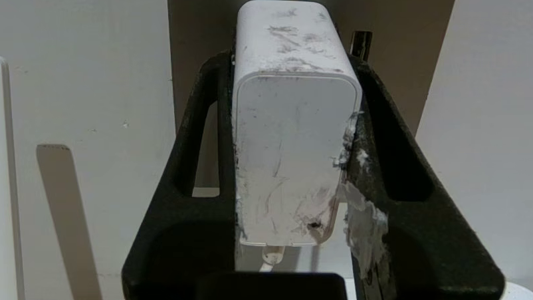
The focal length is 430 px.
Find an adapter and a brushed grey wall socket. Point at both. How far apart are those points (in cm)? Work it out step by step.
Adapter: pixel (294, 134), depth ≈ 10.2 cm
Brushed grey wall socket: pixel (419, 42), depth ≈ 13.6 cm
Offset across the image ≈ 5.0 cm
Depth offset = 13.6 - 10.2 = 3.4 cm
Distance = √(offset across the image² + depth offset²) = √(5.0² + 3.4²) = 6.0 cm
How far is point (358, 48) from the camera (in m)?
0.137
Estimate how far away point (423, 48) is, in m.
0.138
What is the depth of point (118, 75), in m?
0.149
